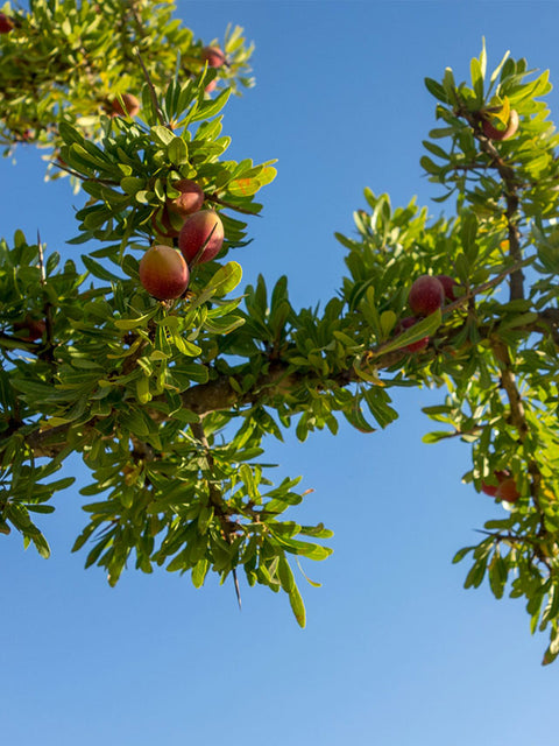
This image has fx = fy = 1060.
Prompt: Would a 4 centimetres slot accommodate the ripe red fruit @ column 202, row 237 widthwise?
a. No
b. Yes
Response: b

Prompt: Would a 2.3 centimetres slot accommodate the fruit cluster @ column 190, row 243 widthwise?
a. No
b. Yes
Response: a

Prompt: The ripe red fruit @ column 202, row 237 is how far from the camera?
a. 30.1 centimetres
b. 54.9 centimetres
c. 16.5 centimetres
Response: b

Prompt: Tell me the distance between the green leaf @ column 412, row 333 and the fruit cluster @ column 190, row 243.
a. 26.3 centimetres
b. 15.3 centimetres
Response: b

